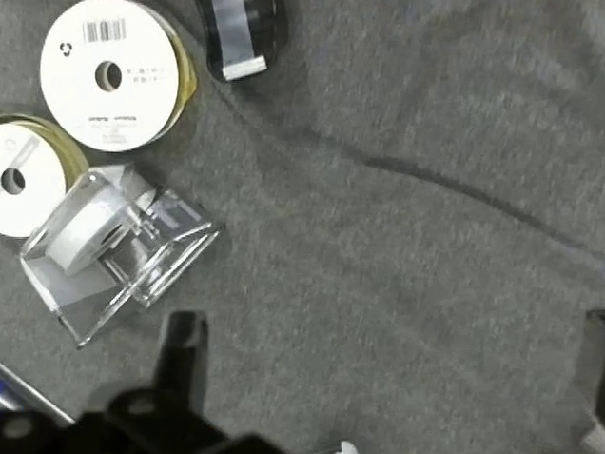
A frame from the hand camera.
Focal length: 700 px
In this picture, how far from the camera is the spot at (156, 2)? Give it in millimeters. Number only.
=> 479
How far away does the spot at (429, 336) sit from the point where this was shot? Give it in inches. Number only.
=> 19.7
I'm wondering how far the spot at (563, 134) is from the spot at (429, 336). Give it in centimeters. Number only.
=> 16.2
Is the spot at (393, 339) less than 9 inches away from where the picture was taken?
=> No
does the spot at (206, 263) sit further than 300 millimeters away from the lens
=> Yes
